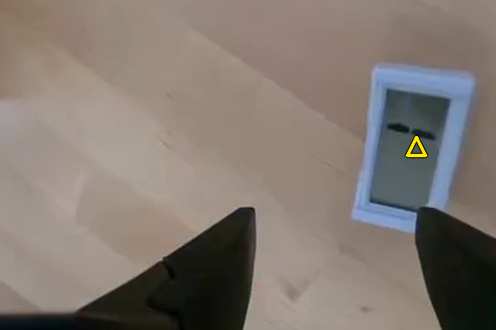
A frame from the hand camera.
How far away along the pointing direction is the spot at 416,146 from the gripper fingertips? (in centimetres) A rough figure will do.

5 cm

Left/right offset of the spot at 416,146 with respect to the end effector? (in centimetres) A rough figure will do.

Right 3 cm

